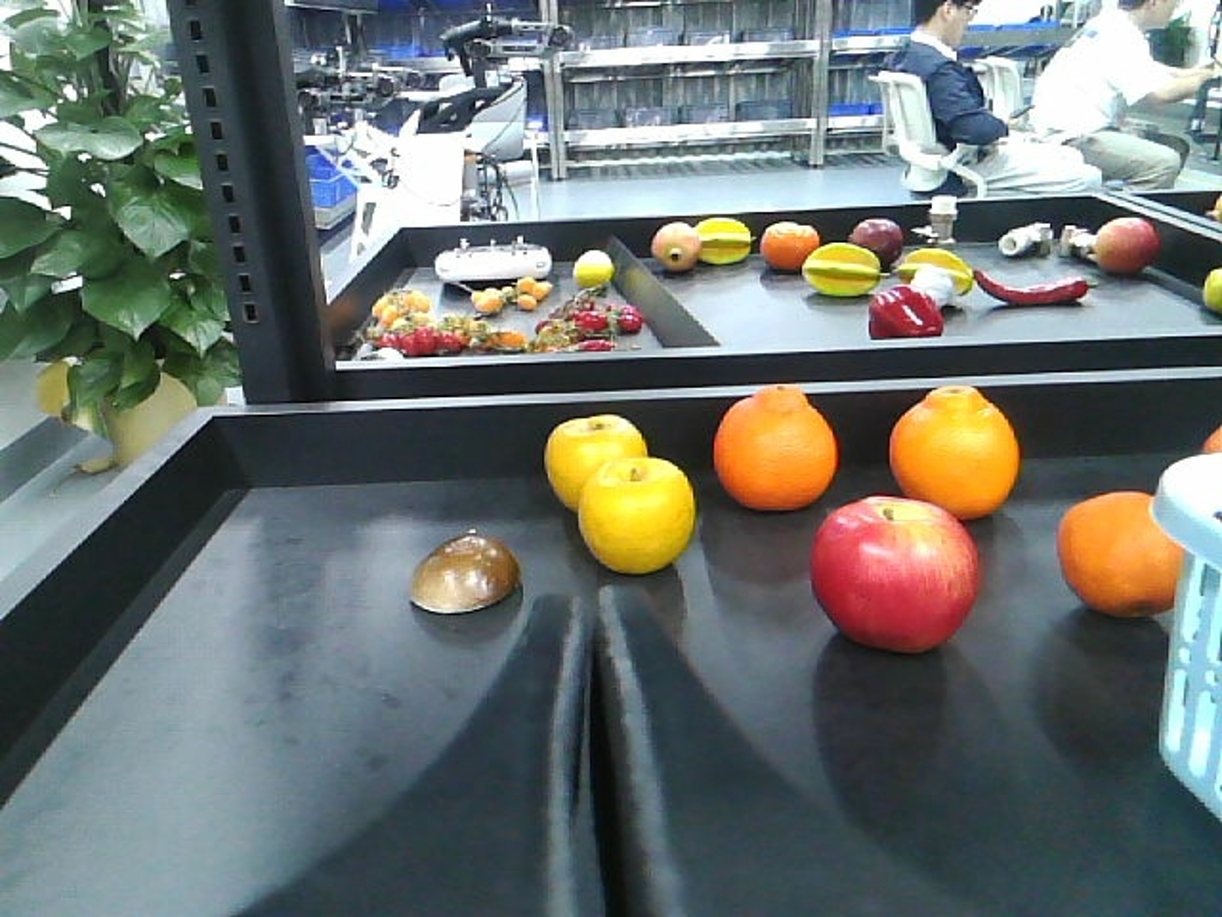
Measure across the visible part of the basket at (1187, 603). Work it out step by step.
True size ≈ 15.2 cm
Edges: (1187, 459), (1187, 786)
Size in pixels = 786 − 459 = 327 px
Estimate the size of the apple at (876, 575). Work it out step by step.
True size ≈ 9.5 cm
Edges: (810, 575), (978, 575)
Size in pixels = 978 − 810 = 168 px
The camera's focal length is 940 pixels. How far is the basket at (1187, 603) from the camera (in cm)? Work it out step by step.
Depth = focal length × true size ÷ size in pixels = 940 × 15.2 ÷ 327 = 43.7 cm
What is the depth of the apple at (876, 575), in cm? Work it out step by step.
Depth = focal length × true size ÷ size in pixels = 940 × 9.5 ÷ 168 = 53.2 cm
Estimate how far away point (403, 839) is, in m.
0.067
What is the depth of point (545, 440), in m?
0.820
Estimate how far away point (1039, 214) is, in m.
1.562
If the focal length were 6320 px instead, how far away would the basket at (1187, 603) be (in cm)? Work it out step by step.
Depth = focal length × true size ÷ size in pixels = 6320 × 15.2 ÷ 327 = 293.8 cm
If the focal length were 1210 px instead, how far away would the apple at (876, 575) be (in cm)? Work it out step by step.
Depth = focal length × true size ÷ size in pixels = 1210 × 9.5 ÷ 168 = 68.4 cm
